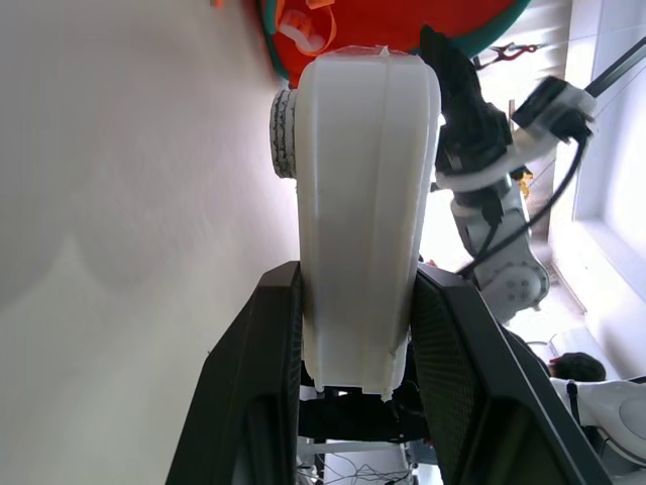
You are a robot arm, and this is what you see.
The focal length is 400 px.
Prompt: The point at (382,225) is how far from the point at (417,308) in cm?
Response: 2.0

Prompt: I want to know how far the point at (324,285) is from the point at (358,67). Measure in cm.
Response: 4.3

Prompt: What's the z-distance of the point at (324,285) from the camera in cm?
Response: 8.4

Prompt: From the camera, how far is the point at (358,67) in cm?
Response: 7.2

Prompt: Report the depth value at the point at (330,281). Measure in cm.
Response: 8.3

